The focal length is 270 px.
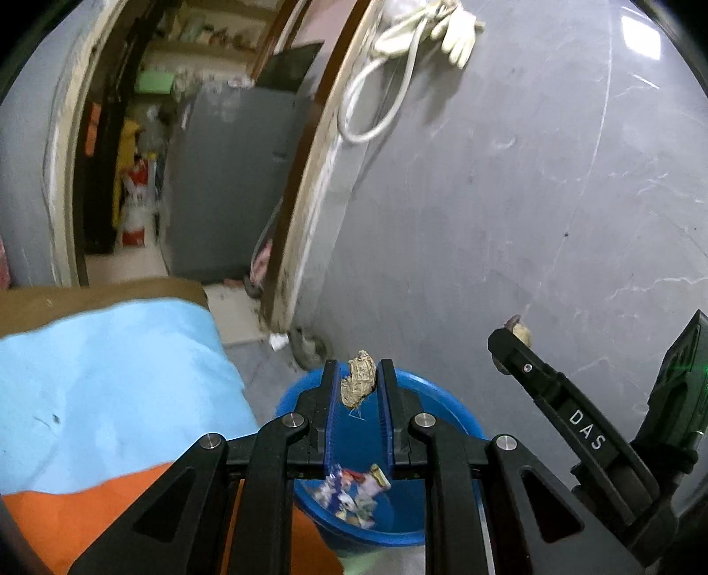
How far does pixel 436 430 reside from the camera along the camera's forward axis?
0.239 ft

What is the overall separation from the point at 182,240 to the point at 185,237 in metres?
0.019

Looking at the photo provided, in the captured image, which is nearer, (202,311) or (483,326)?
(202,311)

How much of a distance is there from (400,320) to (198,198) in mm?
834

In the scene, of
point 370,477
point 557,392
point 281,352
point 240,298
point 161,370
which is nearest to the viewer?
point 557,392

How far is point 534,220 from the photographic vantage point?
1.421ft

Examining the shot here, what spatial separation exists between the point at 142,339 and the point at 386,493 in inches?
19.40

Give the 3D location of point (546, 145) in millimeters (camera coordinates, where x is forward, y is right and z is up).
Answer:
(377, 380, 306)

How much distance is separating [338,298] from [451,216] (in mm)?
467

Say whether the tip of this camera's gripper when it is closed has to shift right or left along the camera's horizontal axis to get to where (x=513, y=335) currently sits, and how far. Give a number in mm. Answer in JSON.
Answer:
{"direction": "right", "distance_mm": 95}

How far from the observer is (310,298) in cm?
96.7

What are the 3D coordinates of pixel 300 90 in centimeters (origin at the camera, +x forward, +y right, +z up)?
(83.0, -22.1, 82.7)

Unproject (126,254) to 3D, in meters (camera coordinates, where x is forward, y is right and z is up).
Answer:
(1.023, -1.192, 0.230)

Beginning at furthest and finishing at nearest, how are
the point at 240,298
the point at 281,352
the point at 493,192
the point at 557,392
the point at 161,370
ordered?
the point at 240,298 → the point at 281,352 → the point at 493,192 → the point at 161,370 → the point at 557,392

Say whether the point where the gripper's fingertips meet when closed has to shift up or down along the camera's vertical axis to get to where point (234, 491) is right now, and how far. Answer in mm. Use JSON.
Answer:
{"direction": "down", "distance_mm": 23}

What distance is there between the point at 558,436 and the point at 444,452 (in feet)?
1.973

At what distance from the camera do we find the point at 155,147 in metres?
0.988

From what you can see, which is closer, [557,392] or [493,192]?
[557,392]

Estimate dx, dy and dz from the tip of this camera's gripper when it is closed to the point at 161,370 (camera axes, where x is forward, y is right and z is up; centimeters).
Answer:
(1.1, -12.9, -1.3)

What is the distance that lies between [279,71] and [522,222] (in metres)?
1.207

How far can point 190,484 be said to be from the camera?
0.049 m

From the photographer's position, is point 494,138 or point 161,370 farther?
point 494,138

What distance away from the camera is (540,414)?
0.445 metres

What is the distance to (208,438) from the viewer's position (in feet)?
0.214

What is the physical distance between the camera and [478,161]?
498 mm

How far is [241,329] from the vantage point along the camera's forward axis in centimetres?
95.2

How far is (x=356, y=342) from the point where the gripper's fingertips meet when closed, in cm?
73.0
